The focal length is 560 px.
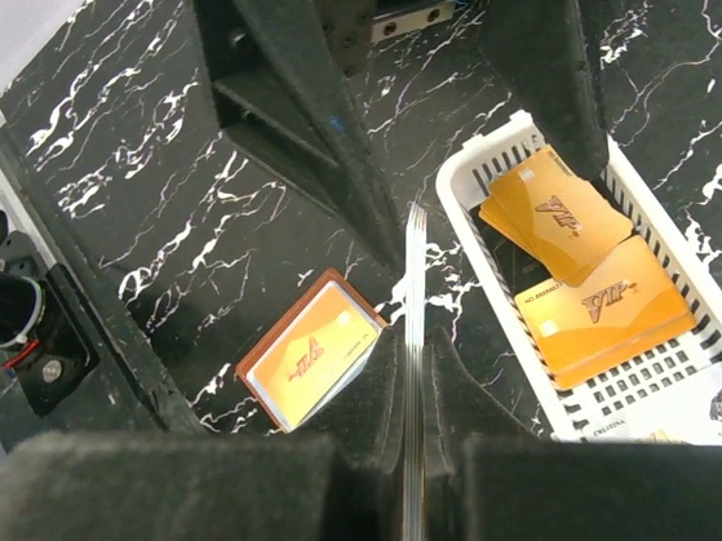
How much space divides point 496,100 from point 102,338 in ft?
1.26

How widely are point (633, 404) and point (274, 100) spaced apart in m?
0.25

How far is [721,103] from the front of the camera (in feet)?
1.09

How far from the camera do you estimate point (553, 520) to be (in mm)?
30

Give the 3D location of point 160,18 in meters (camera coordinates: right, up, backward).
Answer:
(-0.212, 0.270, -0.620)

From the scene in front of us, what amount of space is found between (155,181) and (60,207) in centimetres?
12.2

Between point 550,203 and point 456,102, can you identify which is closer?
point 550,203

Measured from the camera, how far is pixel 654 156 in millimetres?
341

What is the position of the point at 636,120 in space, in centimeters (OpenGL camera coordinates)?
(18.4, 10.0, -35.4)

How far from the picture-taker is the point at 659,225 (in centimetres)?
28.9

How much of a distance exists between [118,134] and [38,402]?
262mm

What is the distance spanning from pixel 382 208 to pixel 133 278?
1.345ft

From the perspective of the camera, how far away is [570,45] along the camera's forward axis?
17.2 cm

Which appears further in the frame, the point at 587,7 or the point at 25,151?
the point at 25,151

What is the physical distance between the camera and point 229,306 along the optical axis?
0.46m

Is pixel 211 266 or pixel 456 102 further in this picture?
pixel 211 266

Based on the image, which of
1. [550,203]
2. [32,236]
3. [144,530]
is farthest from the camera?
[32,236]

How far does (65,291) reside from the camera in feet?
1.79

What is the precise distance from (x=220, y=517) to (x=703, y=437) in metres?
0.32

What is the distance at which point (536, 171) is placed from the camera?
14.18 inches

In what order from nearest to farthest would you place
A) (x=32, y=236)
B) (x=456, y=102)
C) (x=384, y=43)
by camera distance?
1. (x=456, y=102)
2. (x=384, y=43)
3. (x=32, y=236)

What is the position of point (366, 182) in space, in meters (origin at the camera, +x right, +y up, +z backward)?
(0.002, 0.024, -0.154)

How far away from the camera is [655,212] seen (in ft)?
0.95
